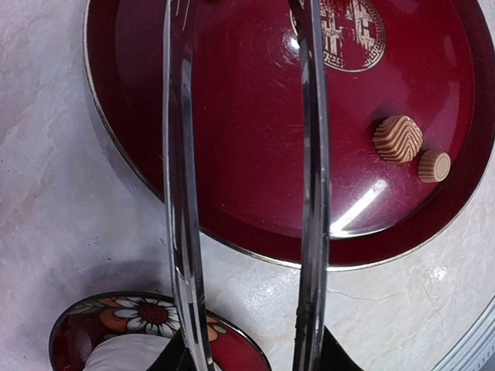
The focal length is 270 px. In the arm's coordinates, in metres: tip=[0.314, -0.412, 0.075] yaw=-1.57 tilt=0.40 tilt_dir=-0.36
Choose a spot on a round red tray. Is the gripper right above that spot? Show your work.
Round red tray: at (414, 58)
Spot straight below the gripper: (234, 263)
Gap right in the image ≈ 0.133 m
Gap up in the image ≈ 0.136 m
Image right, in the arm's axes = (cos(yaw), sin(yaw)) = (cos(-1.57), sin(-1.57)) = (0.001, -1.000)
Image up, in the arm's axes = (-sin(yaw), cos(yaw)) = (1.000, 0.001)
Move = gap right * image right + gap up * image up = 0.133 * (0.001, -1.000) + 0.136 * (1.000, 0.001) = (0.136, -0.133) m
Target = tip + move = (0.314, -0.412) + (0.136, -0.133) = (0.450, -0.545) m
Distance to move = sqrt(0.136^2 + (-0.133)^2) = 0.190 m
Lined up (within 0.02 m)? 0.190 >= 0.02, so no
